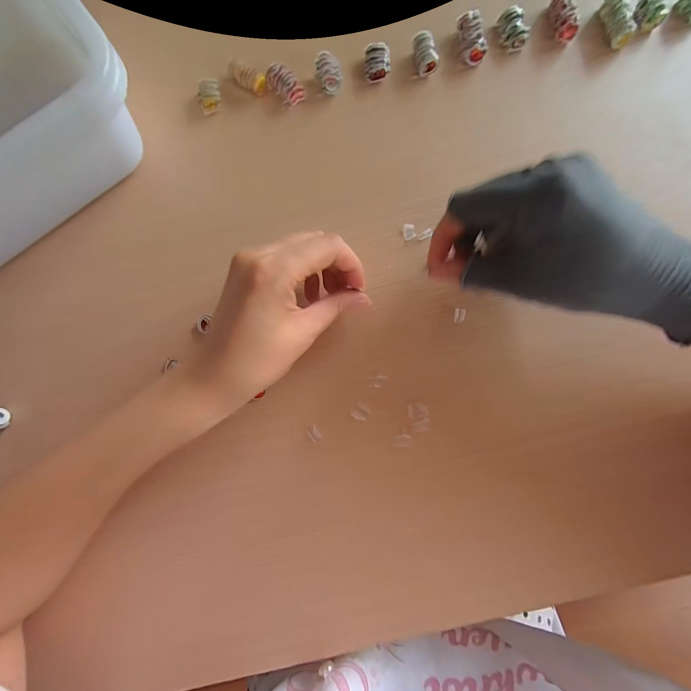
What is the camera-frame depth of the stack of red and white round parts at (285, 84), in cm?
25.2
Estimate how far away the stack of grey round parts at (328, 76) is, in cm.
25.1
